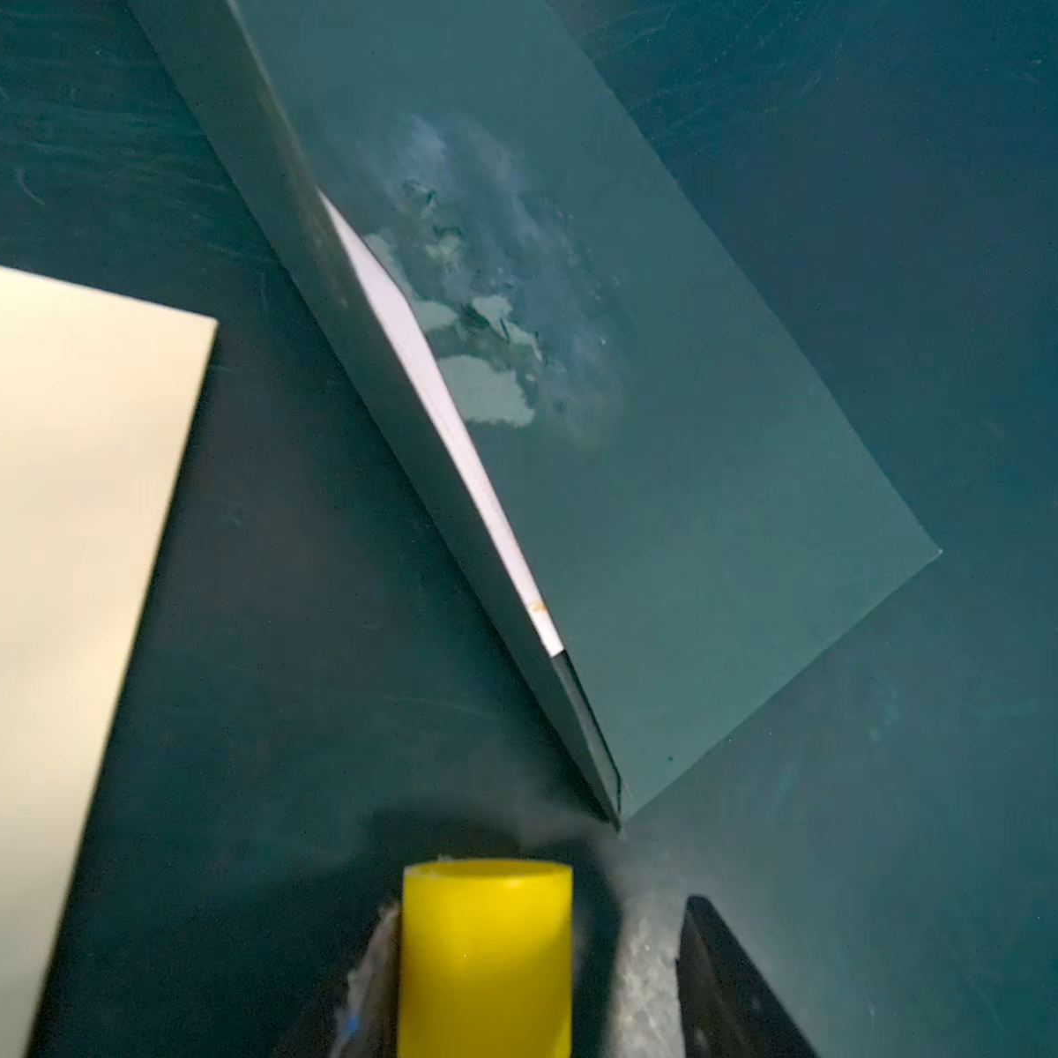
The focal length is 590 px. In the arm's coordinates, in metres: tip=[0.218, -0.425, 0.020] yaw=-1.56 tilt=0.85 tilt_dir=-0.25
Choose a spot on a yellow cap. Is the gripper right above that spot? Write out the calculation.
Yellow cap: pixel (486, 951)
Going straight down, the gripper lands at: (545, 899)
Error right in the image ≈ -0.011 m
Error up in the image ≈ -0.004 m
Image right, in the arm's axes = (cos(yaw), sin(yaw)) = (cos(-1.56), sin(-1.56)) = (0.011, -1.000)
Image up, in the arm's axes = (-sin(yaw), cos(yaw)) = (1.000, 0.011)
Move = error right × image right + error up × image up = -0.011 × (0.011, -1.000) + (-0.004) × (1.000, 0.011) = (-0.004, 0.011) m
Target = tip + move = (0.218, -0.425) + (-0.004, 0.011) = (0.214, -0.414) m
Length of the move = √((-0.004)² + 0.011²) = 0.012 m
Lined up (within 0.02 m)? 0.012 < 0.02, so yes
